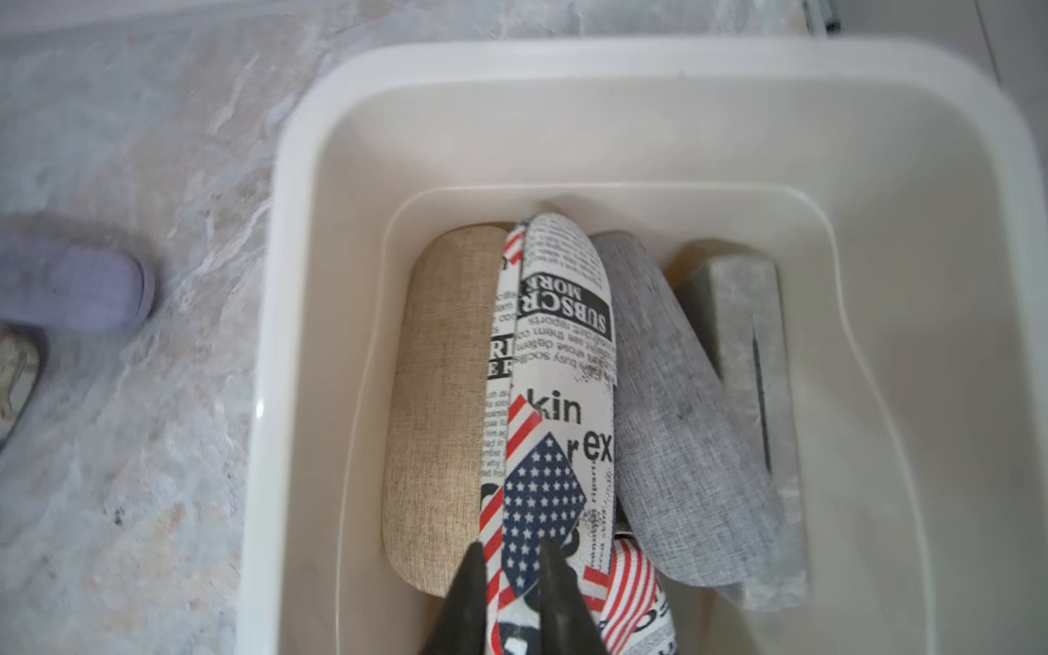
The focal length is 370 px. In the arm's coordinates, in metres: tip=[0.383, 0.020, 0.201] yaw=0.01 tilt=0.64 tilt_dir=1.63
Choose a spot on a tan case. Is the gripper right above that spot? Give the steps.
Tan case: pixel (436, 397)
Going straight down, the gripper lands at: (511, 540)
Gap right in the image ≈ -0.036 m
Gap up in the image ≈ 0.041 m
Image right, in the arm's axes = (cos(yaw), sin(yaw)) = (cos(0.01), sin(0.01)) = (1.000, 0.010)
Image up, in the arm's axes = (-sin(yaw), cos(yaw)) = (-0.010, 1.000)
Move = gap right × image right + gap up × image up = -0.036 × (1.000, 0.010) + 0.041 × (-0.010, 1.000) = (-0.036, 0.041) m
Target = tip + move = (0.383, 0.020) + (-0.036, 0.041) = (0.347, 0.061) m
Distance to move = √((-0.036)² + 0.041²) = 0.055 m
Lined up (within 0.02 m)? 0.055 ≥ 0.02, so no
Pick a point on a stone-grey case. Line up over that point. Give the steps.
Stone-grey case: pixel (749, 351)
Going straight down, the gripper lands at: (511, 540)
Gap right in the image ≈ 0.117 m
Gap up in the image ≈ 0.065 m
Image right, in the arm's axes = (cos(yaw), sin(yaw)) = (cos(0.01), sin(0.01)) = (1.000, 0.010)
Image up, in the arm's axes = (-sin(yaw), cos(yaw)) = (-0.010, 1.000)
Move = gap right × image right + gap up × image up = 0.117 × (1.000, 0.010) + 0.065 × (-0.010, 1.000) = (0.116, 0.066) m
Target = tip + move = (0.383, 0.020) + (0.116, 0.066) = (0.499, 0.086) m
Distance to move = √(0.116² + 0.066²) = 0.133 m
Lined up before the move (within 0.02 m)? 0.133 ≥ 0.02, so no
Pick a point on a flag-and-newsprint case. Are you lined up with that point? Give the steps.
Flag-and-newsprint case: pixel (558, 368)
Going straight down, the gripper lands at: (511, 540)
Gap right in the image ≈ 0.015 m
Gap up in the image ≈ 0.049 m
Image right, in the arm's axes = (cos(yaw), sin(yaw)) = (cos(0.01), sin(0.01)) = (1.000, 0.010)
Image up, in the arm's axes = (-sin(yaw), cos(yaw)) = (-0.010, 1.000)
Move = gap right × image right + gap up × image up = 0.015 × (1.000, 0.010) + 0.049 × (-0.010, 1.000) = (0.015, 0.049) m
Target = tip + move = (0.383, 0.020) + (0.015, 0.049) = (0.398, 0.069) m
Distance to move = √(0.015² + 0.049²) = 0.051 m
Lined up (within 0.02 m)? 0.051 ≥ 0.02, so no
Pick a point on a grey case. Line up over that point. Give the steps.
Grey case: pixel (681, 424)
Going straight down, the gripper lands at: (511, 540)
Gap right in the image ≈ 0.073 m
Gap up in the image ≈ 0.031 m
Image right, in the arm's axes = (cos(yaw), sin(yaw)) = (cos(0.01), sin(0.01)) = (1.000, 0.010)
Image up, in the arm's axes = (-sin(yaw), cos(yaw)) = (-0.010, 1.000)
Move = gap right × image right + gap up × image up = 0.073 × (1.000, 0.010) + 0.031 × (-0.010, 1.000) = (0.073, 0.032) m
Target = tip + move = (0.383, 0.020) + (0.073, 0.032) = (0.456, 0.052) m
Distance to move = √(0.073² + 0.032²) = 0.080 m
Lined up before the move (within 0.02 m)? 0.080 ≥ 0.02, so no
